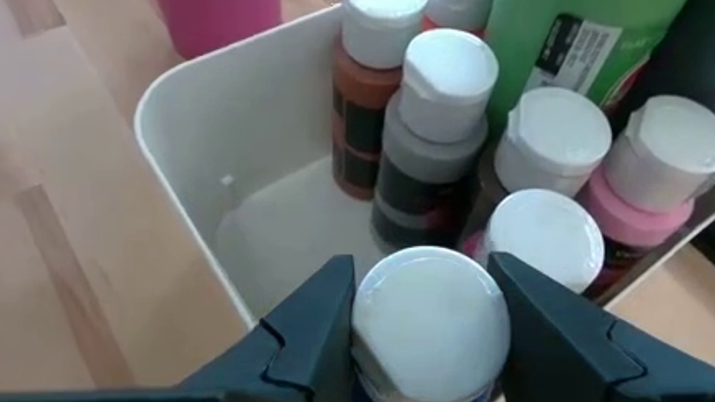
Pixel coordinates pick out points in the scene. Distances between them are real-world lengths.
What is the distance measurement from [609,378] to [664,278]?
0.652 ft

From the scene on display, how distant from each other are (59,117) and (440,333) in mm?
245

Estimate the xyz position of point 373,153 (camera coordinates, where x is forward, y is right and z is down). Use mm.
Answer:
(208, 6, -19)

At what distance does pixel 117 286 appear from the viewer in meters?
0.220

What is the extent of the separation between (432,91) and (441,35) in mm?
21

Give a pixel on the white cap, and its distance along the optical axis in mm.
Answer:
[425,330], 86 mm

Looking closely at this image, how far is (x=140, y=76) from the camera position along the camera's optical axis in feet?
0.918

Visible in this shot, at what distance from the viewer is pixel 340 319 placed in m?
0.079

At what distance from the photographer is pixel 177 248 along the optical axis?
229 mm

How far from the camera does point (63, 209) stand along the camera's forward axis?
0.237 m

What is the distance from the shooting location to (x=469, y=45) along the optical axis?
15.2 centimetres

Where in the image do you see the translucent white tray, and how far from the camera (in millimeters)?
(173, 95), 173 millimeters

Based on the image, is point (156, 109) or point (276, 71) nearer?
point (156, 109)

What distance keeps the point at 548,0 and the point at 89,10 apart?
26.8cm

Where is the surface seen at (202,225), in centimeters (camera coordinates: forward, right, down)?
(21.6, -6.1, 1.0)

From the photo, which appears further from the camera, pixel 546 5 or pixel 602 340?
pixel 546 5

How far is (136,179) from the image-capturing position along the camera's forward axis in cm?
24.6

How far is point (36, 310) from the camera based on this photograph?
213 millimetres

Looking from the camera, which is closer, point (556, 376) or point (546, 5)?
point (556, 376)
